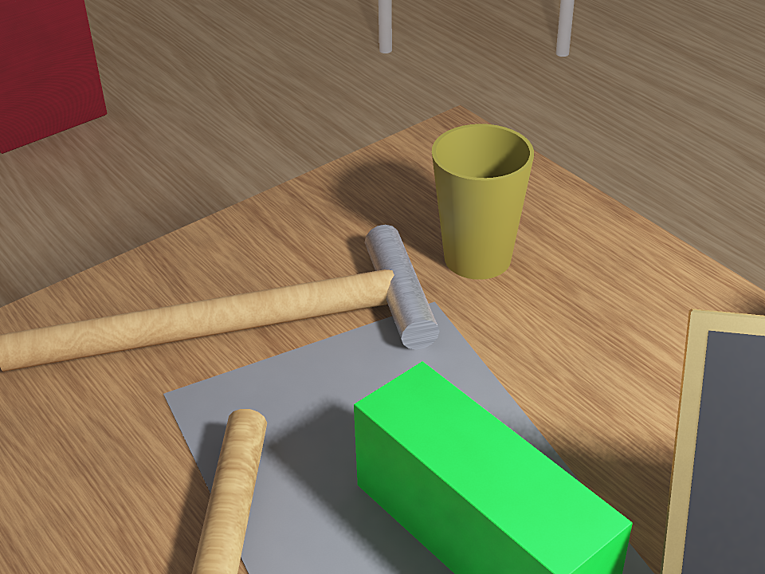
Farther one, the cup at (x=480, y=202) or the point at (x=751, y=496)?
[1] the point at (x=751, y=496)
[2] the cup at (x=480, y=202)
[2]
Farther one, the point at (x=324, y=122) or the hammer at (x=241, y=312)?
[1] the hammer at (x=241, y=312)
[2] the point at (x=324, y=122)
[2]
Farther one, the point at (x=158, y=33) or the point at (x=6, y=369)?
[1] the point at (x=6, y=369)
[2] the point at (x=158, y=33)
[2]
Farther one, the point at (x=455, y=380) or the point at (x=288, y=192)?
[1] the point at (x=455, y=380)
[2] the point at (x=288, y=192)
[2]
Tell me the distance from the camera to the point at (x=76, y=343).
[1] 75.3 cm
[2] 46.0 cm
[1]
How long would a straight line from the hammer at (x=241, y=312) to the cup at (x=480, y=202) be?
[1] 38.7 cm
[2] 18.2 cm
[2]
